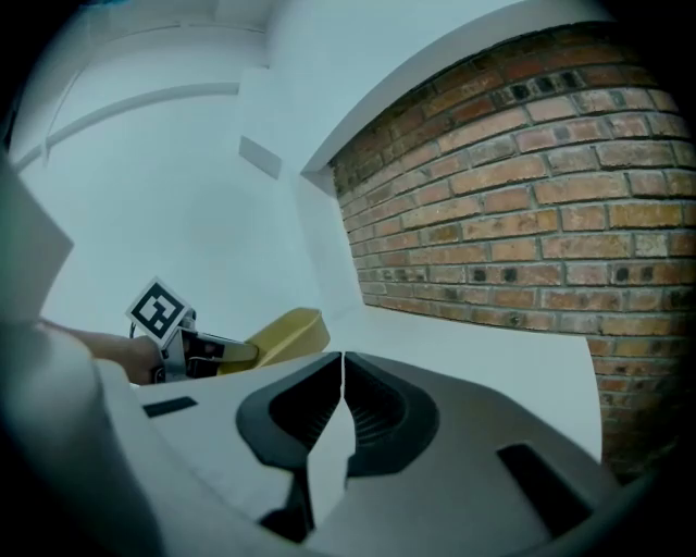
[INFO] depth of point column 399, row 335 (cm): 47.5
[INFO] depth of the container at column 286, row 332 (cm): 27.7
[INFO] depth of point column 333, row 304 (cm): 71.8
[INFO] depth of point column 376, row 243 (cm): 61.2
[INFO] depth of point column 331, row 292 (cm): 71.2
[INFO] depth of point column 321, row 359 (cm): 9.5
